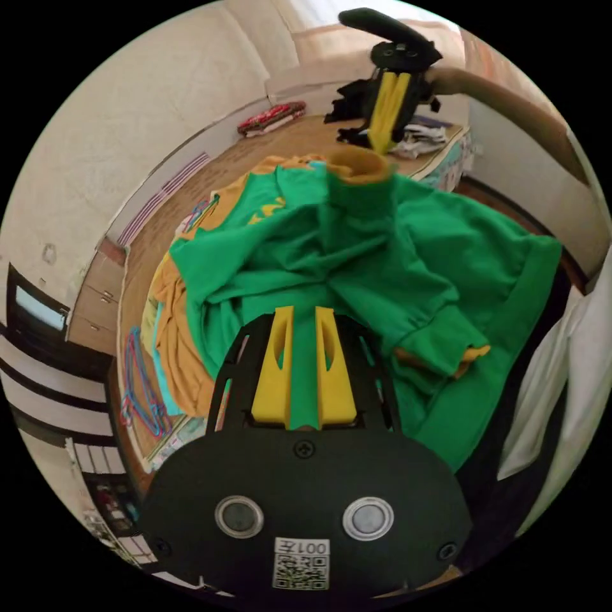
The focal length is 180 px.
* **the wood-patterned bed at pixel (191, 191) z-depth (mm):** 936
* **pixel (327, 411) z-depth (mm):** 63
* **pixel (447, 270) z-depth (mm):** 183
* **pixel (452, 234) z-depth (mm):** 187
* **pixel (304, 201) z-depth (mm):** 298
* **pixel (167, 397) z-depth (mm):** 259
